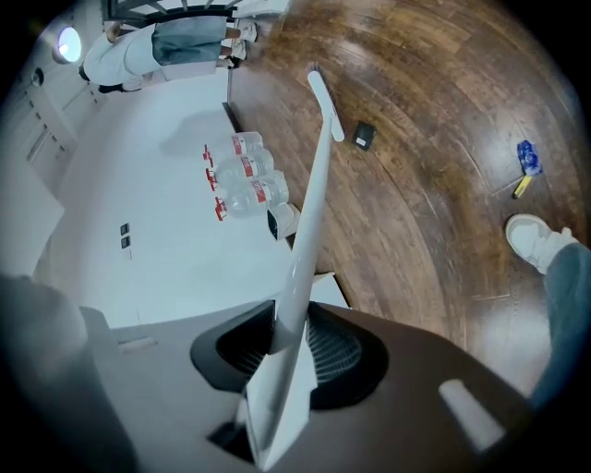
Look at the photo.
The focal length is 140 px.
Estimate depth: the spot at [162, 220]. Roughly is fine. Write numbers in words.

Eighty-six centimetres

How much deeper does the spot at [177, 139] sit in the image than the spot at [286, 119]? Roughly is fine. Write numbers in words.

Thirty-nine centimetres

The spot at [177, 139] to the spot at [286, 119], how far? Roughly is fine. Write numbers in words.

One hundred thirty-three centimetres

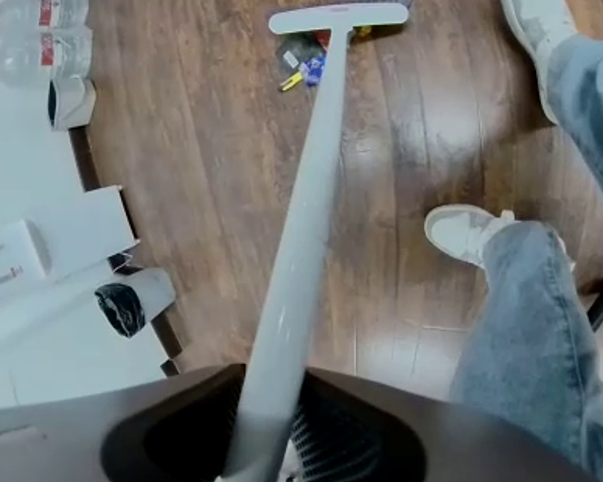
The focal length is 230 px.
Estimate depth: the spot at [199, 263]. Roughly is fine. Write numbers in words.

Eighty-two centimetres

How much deeper does the spot at [240, 174] sit in the image than the trash at pixel [303, 62]? Roughly is fine. Write numbers in words.

Eighteen centimetres

The spot at [240, 174] to the trash at pixel [303, 62], how far? Roughly is fine. Write numbers in words.

Thirty-one centimetres

